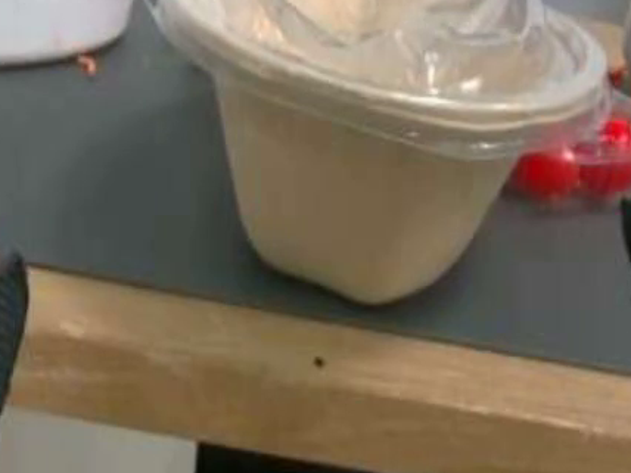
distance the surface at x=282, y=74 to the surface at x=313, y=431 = 0.077m
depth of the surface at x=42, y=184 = 0.248m
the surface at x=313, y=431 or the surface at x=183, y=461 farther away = the surface at x=183, y=461
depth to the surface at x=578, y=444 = 0.203m
